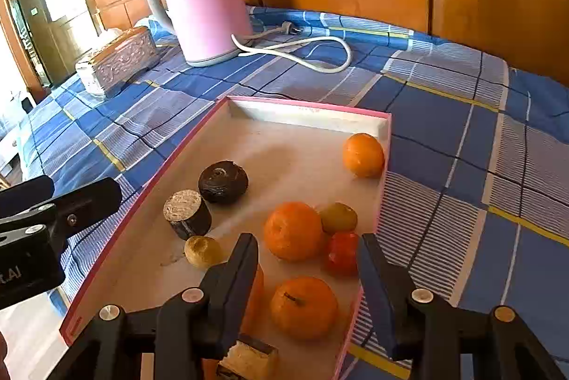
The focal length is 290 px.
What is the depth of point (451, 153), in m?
0.265
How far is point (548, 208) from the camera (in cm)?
20.0
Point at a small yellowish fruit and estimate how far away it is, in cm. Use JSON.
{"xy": [203, 251], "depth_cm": 18.2}
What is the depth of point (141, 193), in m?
0.216
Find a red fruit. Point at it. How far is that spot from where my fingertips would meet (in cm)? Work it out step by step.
Where the fingertips would meet: at (309, 242), depth ≈ 12.9 cm
Red fruit: at (342, 253), depth ≈ 17.7 cm
Ahead = object depth - fingertip depth = 17.7 - 12.9 = 4.8 cm
Right of the fingertips ≈ 2.2 cm
Down from the fingertips ≈ 2.1 cm
Straight-line distance = sqrt(ahead^2 + right^2 + down^2) = sqrt(4.8^2 + 2.2^2 + 2.1^2) = 5.7 cm
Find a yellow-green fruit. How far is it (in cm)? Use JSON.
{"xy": [338, 217], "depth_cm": 19.7}
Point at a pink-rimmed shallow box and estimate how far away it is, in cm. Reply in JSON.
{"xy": [313, 110], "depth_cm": 29.3}
